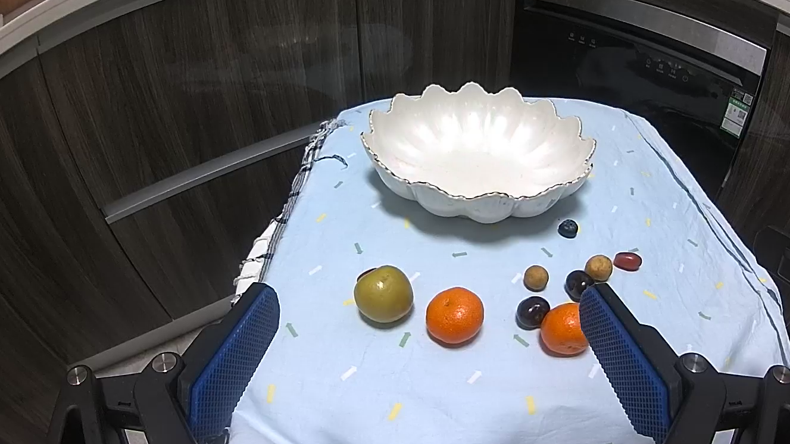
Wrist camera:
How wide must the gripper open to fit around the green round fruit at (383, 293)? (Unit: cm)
4.8 centimetres

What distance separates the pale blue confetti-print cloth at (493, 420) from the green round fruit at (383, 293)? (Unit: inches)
5.1 inches

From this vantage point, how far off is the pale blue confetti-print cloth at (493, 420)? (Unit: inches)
8.7 inches

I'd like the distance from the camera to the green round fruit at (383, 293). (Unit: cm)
27.5 centimetres

